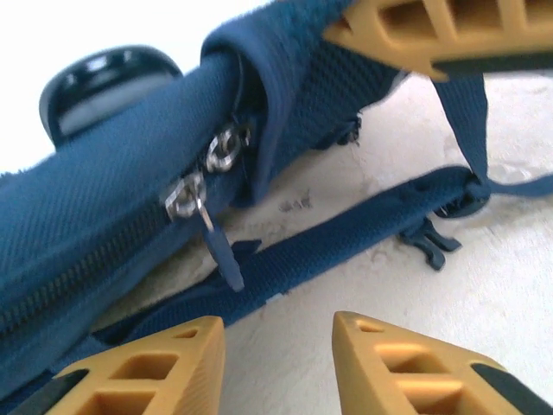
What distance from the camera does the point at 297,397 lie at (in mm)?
201

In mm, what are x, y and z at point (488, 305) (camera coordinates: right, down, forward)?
(141, 64, 220)

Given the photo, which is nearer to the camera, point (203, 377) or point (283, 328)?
point (203, 377)

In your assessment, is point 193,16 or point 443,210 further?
point 193,16

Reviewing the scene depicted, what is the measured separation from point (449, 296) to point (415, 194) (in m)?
0.072

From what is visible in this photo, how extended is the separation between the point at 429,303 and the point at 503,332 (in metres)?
0.043

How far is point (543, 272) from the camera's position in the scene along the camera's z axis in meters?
0.228

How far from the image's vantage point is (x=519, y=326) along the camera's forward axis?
0.208 meters

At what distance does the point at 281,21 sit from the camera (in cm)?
6.7

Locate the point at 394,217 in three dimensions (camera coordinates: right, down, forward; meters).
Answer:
(0.081, 0.007, 0.227)

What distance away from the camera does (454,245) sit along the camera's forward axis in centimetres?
24.6

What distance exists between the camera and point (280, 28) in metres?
0.068

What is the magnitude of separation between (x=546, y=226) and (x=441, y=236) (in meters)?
0.083

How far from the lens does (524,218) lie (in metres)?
0.260

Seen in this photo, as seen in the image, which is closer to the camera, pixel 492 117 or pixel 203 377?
pixel 203 377

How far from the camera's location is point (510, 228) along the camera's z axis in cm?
25.6

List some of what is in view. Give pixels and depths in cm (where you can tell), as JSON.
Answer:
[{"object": "navy strap", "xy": [346, 239]}, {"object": "dark buckle", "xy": [432, 244], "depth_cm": 24.7}]

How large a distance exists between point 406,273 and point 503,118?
21.9 cm
